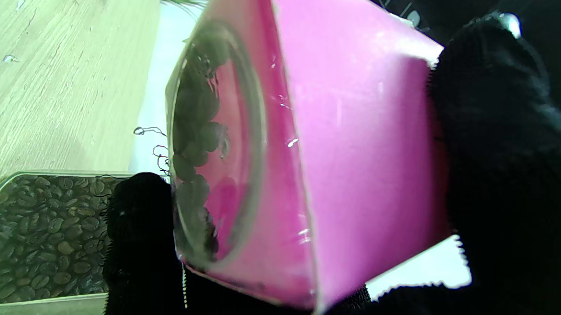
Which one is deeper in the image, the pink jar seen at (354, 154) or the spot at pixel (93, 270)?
spot at pixel (93, 270)
